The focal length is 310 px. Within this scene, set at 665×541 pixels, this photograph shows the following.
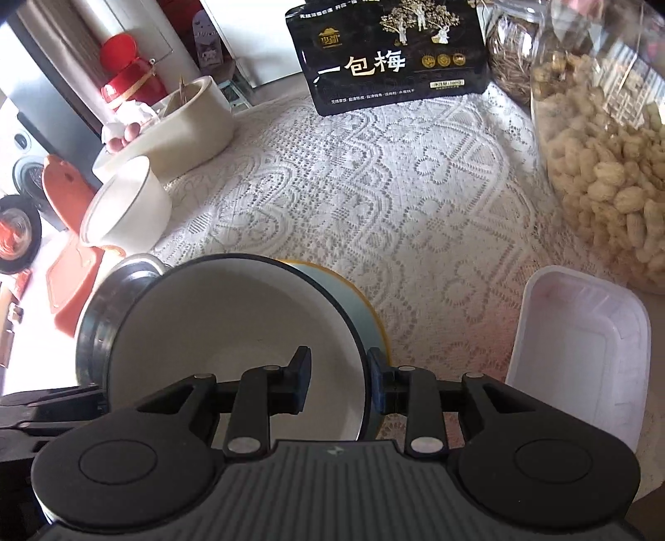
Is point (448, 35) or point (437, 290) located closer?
point (437, 290)

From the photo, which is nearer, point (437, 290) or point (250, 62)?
point (437, 290)

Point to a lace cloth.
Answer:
(416, 187)

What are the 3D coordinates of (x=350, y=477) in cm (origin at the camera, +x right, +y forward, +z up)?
(0.3, 4.7, -3.5)

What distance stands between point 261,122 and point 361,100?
16.3 cm

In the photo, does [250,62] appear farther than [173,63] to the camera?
Yes

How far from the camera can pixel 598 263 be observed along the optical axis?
198mm

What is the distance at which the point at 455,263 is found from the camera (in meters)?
0.241

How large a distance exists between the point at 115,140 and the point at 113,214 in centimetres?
11.1

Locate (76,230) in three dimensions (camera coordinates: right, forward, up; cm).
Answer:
(-60.0, 52.1, 11.7)

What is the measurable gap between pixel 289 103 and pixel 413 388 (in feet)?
1.560

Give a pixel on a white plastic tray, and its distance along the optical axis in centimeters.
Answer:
(582,358), 17.5 centimeters

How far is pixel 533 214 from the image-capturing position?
23.4 centimetres

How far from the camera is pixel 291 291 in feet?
0.481

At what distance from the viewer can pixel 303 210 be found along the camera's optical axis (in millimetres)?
315

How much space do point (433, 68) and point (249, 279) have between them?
351 millimetres

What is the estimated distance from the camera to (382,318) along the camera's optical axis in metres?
0.240

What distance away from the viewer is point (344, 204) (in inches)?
11.84

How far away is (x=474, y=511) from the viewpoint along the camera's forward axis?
0.118ft
